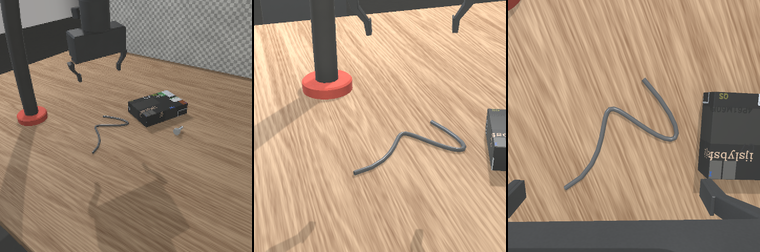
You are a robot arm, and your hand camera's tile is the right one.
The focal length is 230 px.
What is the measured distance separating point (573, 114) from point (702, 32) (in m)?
0.197

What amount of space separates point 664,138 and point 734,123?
0.086m

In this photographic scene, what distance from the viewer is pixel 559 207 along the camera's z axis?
30.6 cm

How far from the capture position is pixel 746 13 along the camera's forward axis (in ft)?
0.947

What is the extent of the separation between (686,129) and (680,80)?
65 millimetres

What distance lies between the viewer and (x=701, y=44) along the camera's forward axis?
0.953 feet

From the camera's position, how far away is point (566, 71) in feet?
0.937

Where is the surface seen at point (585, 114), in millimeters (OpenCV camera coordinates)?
(-63, -15, 293)

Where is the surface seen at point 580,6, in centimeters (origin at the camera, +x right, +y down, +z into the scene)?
(-6.6, -14.6, 27.7)

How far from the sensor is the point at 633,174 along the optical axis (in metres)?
0.306

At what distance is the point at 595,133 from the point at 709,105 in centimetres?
14.8

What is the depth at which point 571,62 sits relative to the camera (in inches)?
11.21

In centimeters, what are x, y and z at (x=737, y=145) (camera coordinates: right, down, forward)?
(12.5, 2.3, 27.0)

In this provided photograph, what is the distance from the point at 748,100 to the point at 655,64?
0.121m

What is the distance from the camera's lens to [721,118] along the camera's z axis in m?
0.265

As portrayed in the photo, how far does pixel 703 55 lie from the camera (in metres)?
0.292

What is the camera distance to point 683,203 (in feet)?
1.034
